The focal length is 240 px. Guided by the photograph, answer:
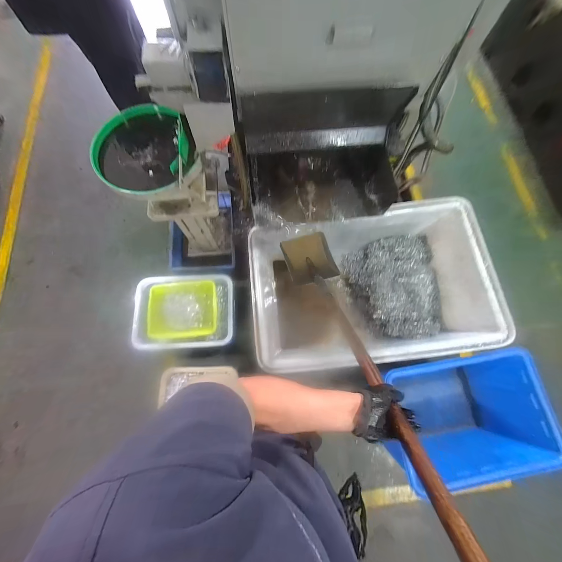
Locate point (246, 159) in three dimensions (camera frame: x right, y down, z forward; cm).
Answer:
(-14.2, -50.3, 98.4)

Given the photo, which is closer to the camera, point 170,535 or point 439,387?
point 170,535

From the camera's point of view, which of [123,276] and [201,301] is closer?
[201,301]

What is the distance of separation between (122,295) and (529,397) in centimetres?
217.5

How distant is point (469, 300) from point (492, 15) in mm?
1028

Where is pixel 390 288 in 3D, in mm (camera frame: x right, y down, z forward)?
(550, 39, 1193)

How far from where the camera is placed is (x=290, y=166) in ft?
3.779

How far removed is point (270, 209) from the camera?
3.471 feet

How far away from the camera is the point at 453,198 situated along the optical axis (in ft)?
3.638

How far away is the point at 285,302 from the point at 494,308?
3.270 feet

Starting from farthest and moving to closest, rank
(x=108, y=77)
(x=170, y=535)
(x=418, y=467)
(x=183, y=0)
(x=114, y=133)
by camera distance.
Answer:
(x=108, y=77) → (x=114, y=133) → (x=183, y=0) → (x=418, y=467) → (x=170, y=535)

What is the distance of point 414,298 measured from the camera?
112.6cm

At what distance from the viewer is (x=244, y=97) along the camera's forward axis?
0.743 metres

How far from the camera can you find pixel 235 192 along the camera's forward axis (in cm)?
126.1

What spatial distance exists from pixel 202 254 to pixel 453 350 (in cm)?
129.7

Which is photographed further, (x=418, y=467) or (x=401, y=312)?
(x=401, y=312)

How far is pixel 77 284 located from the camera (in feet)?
4.579

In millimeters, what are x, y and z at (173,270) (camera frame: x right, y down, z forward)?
(-552, -55, 1212)

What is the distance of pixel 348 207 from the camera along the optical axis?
3.482 feet

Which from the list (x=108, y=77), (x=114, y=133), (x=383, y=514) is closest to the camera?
(x=114, y=133)

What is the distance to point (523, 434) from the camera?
40.92 inches

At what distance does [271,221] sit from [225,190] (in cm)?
59.2

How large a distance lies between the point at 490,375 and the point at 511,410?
0.155 m
